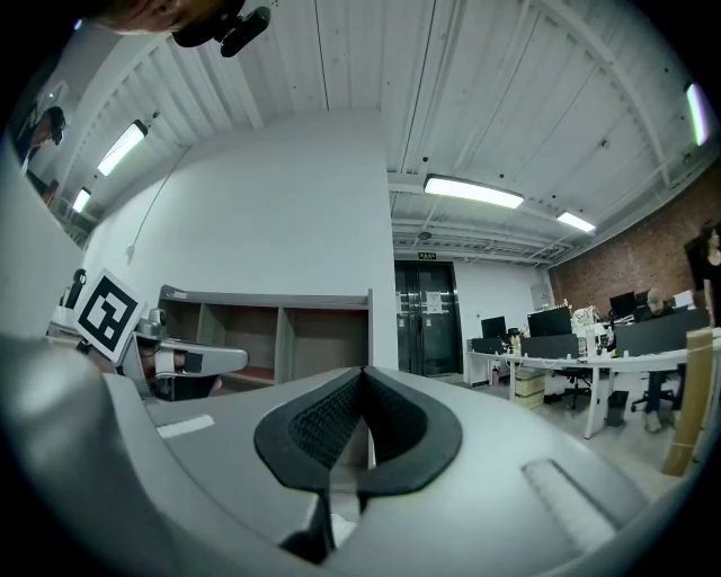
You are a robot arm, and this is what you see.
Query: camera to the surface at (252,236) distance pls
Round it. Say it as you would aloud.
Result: Two feet
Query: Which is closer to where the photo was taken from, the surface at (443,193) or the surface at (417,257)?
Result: The surface at (443,193)
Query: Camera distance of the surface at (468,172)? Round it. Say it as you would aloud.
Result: Five feet
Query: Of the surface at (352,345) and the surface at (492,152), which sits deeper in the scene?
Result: The surface at (492,152)
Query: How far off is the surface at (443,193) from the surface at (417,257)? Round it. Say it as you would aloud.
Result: Seven feet
